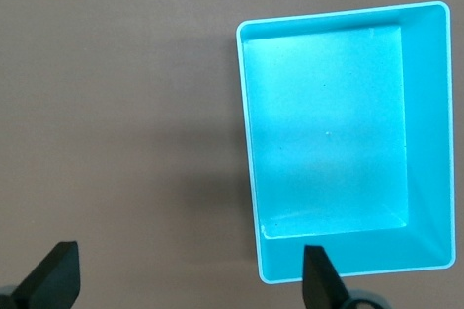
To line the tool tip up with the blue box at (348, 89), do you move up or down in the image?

Up.

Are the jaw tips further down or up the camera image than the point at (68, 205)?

Down.

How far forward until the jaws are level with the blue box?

0.384 m.

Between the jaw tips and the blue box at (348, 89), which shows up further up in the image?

The blue box at (348, 89).

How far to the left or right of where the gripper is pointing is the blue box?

0.196 m right.

